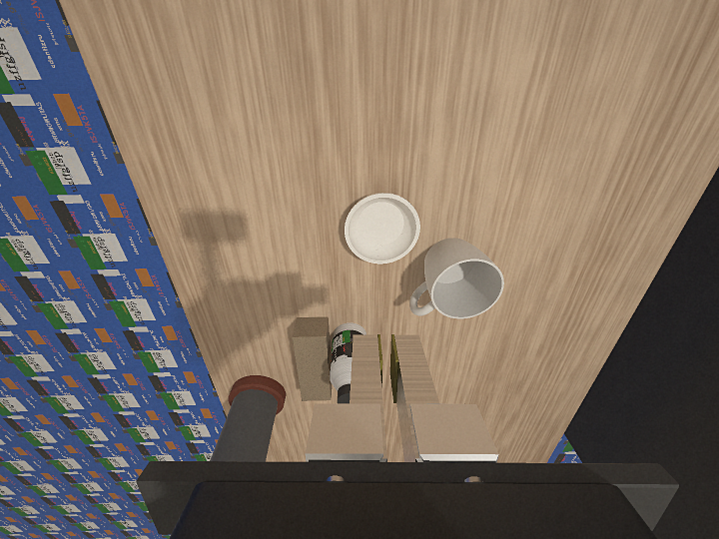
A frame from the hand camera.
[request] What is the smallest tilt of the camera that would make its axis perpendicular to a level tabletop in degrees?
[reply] around 31 deg
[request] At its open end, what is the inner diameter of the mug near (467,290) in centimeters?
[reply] around 7 centimetres
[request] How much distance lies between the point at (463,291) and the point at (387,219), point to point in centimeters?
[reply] around 13 centimetres
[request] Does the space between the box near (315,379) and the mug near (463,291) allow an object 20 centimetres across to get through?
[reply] nope
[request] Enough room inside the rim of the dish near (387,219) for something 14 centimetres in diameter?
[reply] nope
